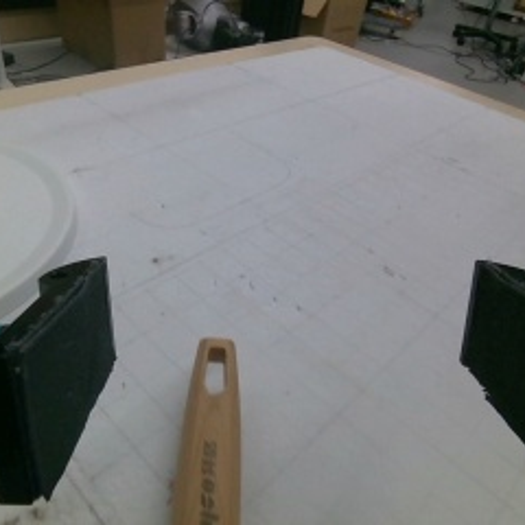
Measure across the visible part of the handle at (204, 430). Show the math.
Physical span ≈ 2.2 cm
Edge pixels: (182, 430), (239, 430)
Span in pixels = 239 − 182 = 57 px
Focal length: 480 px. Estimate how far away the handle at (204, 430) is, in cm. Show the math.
Distance = focal length × physical span ÷ span in pixels = 480 × 2.2 ÷ 57 = 18.5 cm
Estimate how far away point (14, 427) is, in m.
0.066
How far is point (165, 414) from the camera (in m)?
0.210
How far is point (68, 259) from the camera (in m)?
0.280
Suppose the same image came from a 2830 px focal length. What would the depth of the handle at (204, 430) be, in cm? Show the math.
Distance = focal length × physical span ÷ span in pixels = 2830 × 2.2 ÷ 57 = 109.2 cm
